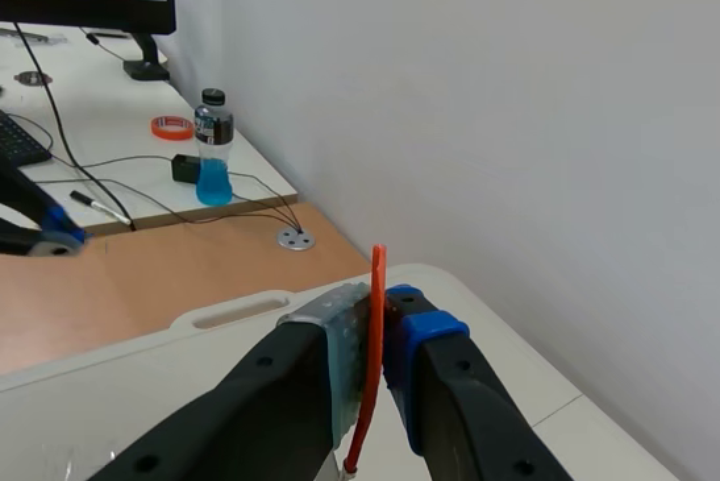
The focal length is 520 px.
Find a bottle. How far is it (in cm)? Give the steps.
Position in the image: (215, 121)
Edge pixels: (214, 88), (214, 204)
Size in the image = 204 - 88 = 116 px
True size ≈ 22.7 cm
Distance from the camera = focal length * true size / size in the image = 520 * 22.7 / 116 = 101.8 cm
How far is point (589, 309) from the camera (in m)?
0.692
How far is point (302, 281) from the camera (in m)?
0.938
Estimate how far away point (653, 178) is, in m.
0.578
